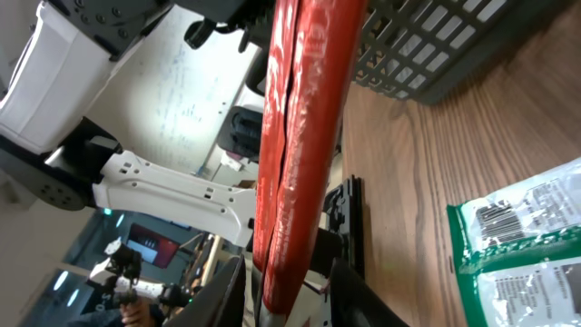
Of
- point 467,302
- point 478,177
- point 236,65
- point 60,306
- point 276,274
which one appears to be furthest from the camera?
point 60,306

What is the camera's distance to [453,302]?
271 mm

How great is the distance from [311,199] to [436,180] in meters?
0.339

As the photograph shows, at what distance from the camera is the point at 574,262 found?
19.4cm

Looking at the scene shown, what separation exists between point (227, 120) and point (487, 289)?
259.4cm

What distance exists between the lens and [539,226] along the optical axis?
220mm

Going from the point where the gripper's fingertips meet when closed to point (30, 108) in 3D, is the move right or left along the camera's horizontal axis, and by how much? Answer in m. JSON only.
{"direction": "left", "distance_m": 0.228}

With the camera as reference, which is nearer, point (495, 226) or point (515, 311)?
point (515, 311)

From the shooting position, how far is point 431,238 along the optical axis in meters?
0.325

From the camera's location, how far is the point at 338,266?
8.5 cm

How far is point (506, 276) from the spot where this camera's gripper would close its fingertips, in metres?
0.219

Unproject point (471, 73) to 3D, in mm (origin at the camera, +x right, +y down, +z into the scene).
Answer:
(234, -114, 372)

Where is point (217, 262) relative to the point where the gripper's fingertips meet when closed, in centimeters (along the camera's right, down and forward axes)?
(-35.7, 47.5, 140.3)

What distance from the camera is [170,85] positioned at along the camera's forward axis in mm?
2847

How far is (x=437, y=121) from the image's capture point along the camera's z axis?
397mm

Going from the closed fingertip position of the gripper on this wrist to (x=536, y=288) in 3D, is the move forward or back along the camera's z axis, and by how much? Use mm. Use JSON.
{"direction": "forward", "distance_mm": 109}

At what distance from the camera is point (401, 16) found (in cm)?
32.0

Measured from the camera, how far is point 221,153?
3.408m

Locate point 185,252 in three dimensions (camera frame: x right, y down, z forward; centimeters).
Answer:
(-77.7, 68.0, 223.8)

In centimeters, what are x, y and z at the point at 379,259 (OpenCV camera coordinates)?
(12.2, 12.7, 38.8)

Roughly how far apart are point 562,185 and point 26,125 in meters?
0.454

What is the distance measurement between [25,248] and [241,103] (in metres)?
3.013

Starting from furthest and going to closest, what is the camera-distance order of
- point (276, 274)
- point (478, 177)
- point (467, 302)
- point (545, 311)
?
point (478, 177), point (467, 302), point (545, 311), point (276, 274)

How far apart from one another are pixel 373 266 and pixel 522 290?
19.9cm

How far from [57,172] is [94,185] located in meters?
0.038

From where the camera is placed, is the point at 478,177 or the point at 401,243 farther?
the point at 401,243

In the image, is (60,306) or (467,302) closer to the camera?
(467,302)
